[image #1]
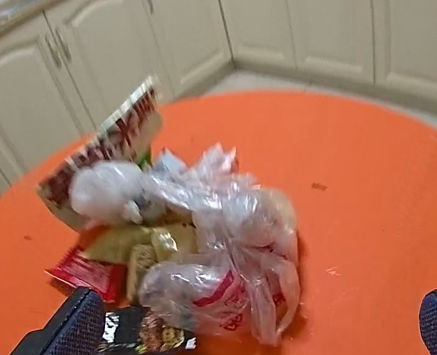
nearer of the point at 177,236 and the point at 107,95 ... the point at 177,236
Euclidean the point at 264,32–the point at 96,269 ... 1.64 m
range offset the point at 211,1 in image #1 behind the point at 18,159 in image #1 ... 0.46 m
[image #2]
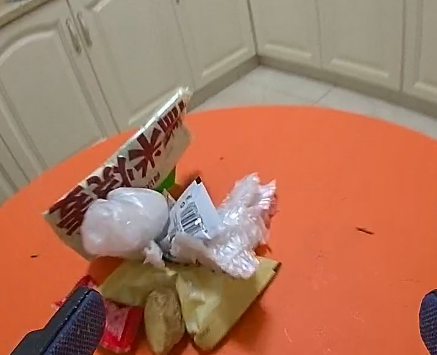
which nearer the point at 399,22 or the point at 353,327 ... the point at 353,327
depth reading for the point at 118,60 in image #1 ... 1.47 m
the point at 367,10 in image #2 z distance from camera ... 1.28 m
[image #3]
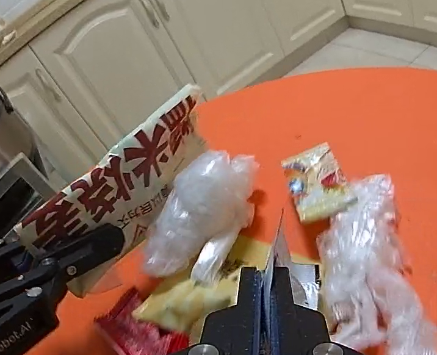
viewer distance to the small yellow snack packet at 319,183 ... 0.20 m
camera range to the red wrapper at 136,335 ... 0.19 m
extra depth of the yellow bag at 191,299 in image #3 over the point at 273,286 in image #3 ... 0.07 m
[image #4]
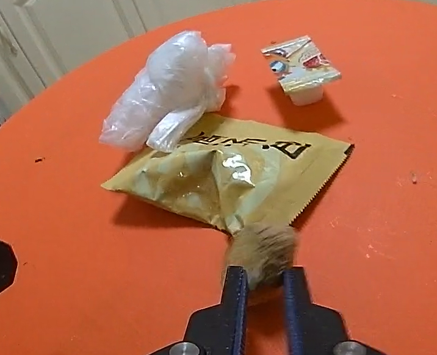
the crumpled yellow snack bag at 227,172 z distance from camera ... 0.16 m
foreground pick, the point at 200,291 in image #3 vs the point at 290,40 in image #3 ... the point at 200,291 in image #3
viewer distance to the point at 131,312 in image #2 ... 0.22 m
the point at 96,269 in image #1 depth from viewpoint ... 0.26 m
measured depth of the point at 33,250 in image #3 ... 0.17 m
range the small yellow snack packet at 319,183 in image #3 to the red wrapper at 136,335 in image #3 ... 0.13 m
